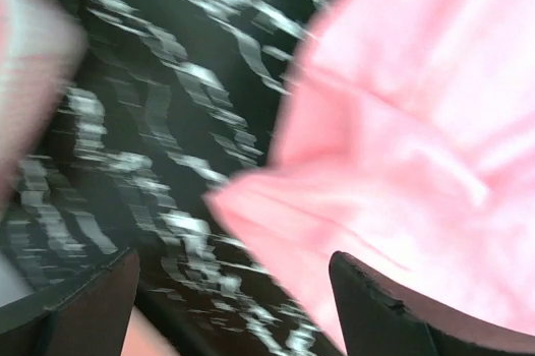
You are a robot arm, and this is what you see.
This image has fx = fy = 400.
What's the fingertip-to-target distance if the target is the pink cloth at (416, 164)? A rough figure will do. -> 6 in
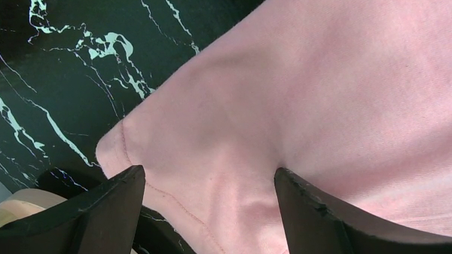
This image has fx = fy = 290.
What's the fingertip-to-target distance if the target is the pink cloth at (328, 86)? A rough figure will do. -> 3 in
